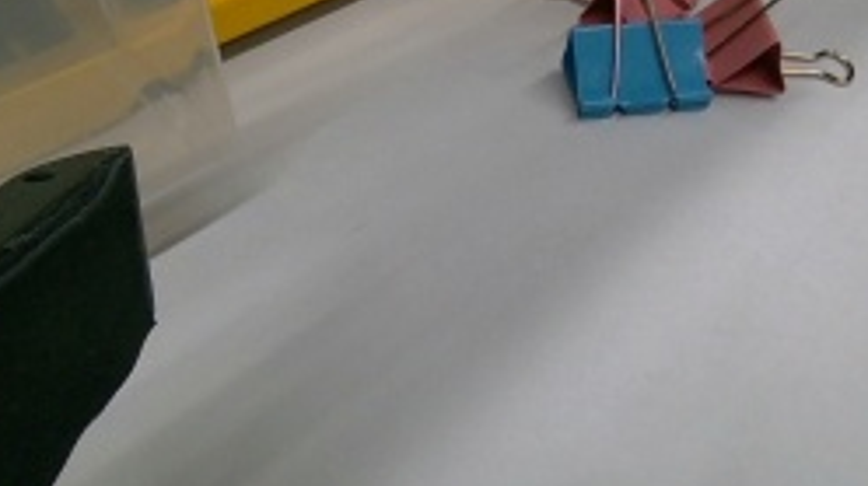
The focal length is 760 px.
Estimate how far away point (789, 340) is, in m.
0.177
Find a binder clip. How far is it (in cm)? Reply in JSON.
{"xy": [631, 57], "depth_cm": 23.6}
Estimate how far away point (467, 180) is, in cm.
21.6
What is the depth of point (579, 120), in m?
0.236
